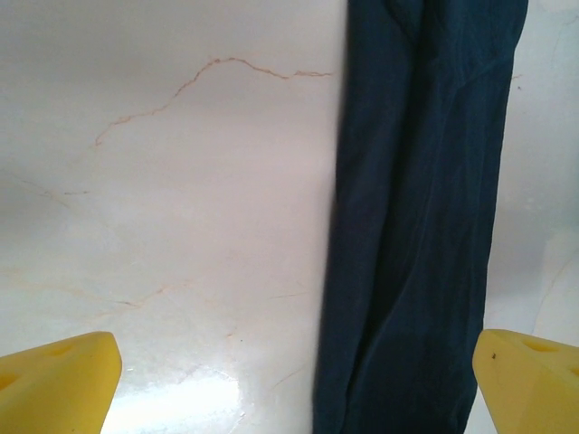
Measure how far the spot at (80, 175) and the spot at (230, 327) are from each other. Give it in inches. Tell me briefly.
Estimated: 3.7 in.
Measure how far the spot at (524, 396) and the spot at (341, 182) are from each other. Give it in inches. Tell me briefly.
Estimated: 5.6 in.
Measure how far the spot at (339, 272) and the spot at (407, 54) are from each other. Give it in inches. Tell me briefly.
Estimated: 5.6 in.
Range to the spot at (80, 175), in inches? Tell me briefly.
Roughly 5.2 in.
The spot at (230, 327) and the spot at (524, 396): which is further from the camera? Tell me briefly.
The spot at (230, 327) is deeper.
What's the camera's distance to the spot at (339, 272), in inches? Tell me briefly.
Its depth is about 8.1 in.
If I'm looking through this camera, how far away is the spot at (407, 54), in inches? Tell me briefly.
It's about 8.7 in away.
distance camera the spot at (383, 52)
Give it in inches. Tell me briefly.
About 8.3 in.
